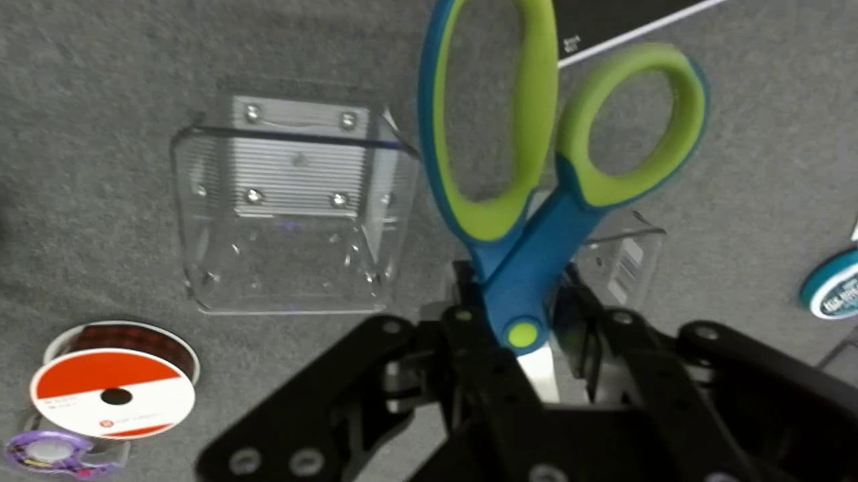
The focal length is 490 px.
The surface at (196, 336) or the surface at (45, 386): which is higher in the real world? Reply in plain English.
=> It's the surface at (45, 386).
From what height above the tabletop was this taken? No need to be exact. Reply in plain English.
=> The camera is at 10 inches.
